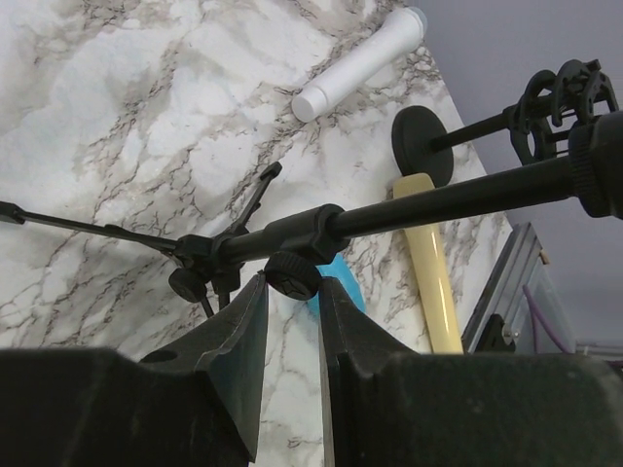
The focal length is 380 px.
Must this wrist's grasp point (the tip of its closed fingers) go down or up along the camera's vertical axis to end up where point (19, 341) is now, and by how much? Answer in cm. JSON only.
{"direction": "down", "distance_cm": 3.7}

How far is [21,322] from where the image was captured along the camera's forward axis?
0.206 m

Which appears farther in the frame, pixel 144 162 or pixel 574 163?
pixel 144 162

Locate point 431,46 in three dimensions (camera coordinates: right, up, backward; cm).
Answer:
(17.2, 28.0, -55.2)

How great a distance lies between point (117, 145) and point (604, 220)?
2.175ft

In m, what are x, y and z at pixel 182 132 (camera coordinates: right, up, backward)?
(-0.097, 0.078, -0.281)

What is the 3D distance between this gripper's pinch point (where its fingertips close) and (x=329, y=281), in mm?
21

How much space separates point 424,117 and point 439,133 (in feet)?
0.097

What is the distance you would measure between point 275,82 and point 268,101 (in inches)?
0.94

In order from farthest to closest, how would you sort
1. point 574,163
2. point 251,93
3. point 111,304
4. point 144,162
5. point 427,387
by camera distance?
point 251,93
point 144,162
point 111,304
point 574,163
point 427,387

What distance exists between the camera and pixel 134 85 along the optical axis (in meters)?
0.263

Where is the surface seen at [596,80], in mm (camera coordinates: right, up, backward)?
(207, 116, -276)

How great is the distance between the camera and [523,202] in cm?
9.1

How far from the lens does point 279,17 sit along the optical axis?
0.359 m

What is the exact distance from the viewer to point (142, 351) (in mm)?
242

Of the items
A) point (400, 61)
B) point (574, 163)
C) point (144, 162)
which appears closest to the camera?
point (574, 163)

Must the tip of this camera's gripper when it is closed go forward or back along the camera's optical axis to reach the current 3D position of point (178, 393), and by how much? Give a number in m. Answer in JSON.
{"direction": "back", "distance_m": 0.102}

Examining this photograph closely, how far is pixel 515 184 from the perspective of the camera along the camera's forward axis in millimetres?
90

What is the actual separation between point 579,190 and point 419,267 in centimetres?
33.9

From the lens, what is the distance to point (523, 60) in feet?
1.657

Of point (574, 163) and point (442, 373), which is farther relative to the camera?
point (574, 163)

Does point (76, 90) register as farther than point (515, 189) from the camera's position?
Yes

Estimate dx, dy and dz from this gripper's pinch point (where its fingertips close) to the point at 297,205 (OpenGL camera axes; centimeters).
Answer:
(-0.9, 4.8, -19.2)

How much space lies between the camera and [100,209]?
239 mm

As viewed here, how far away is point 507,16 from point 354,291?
43.0cm

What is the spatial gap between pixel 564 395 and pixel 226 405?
0.059m

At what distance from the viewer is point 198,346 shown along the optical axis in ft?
0.262
